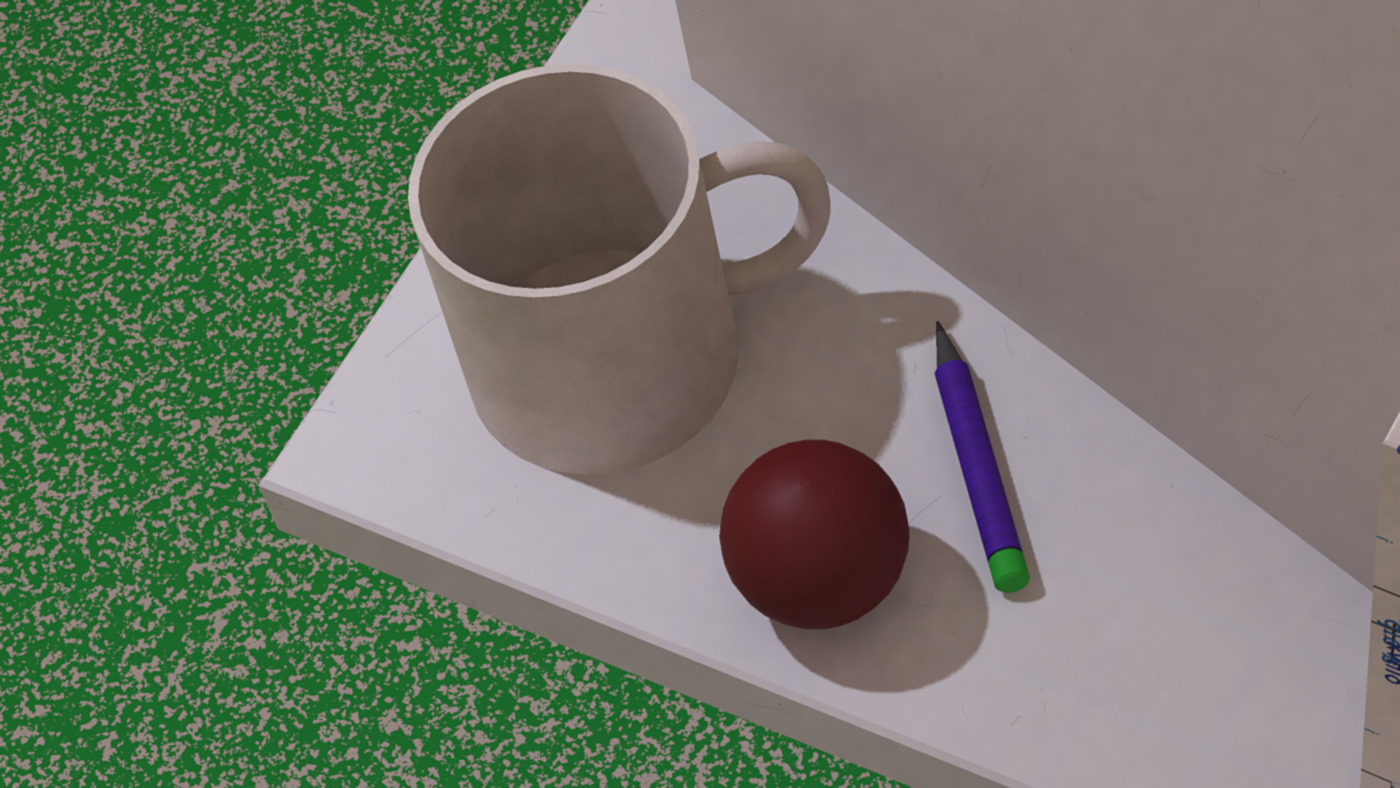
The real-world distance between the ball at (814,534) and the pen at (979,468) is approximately 8 centimeters.
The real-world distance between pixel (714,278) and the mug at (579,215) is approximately 7 centimeters.
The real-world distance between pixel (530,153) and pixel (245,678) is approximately 85 centimeters.
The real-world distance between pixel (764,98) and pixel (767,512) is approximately 18 centimeters.
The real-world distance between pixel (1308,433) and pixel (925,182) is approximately 15 centimeters.
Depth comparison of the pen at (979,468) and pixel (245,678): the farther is pixel (245,678).
